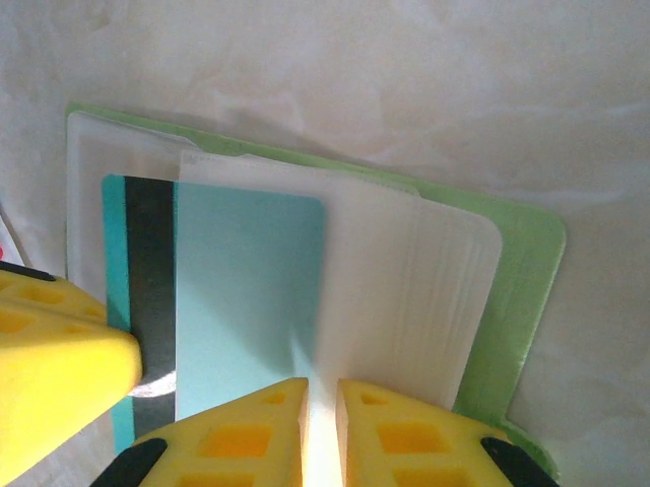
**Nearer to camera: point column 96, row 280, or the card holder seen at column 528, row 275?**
The card holder seen at column 528, row 275

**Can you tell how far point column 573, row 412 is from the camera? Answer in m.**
0.068 m

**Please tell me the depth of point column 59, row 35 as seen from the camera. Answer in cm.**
13.6 cm

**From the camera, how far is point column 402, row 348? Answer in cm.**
8.4 cm

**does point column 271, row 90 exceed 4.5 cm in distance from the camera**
Yes

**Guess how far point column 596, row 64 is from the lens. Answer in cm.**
5.8 cm

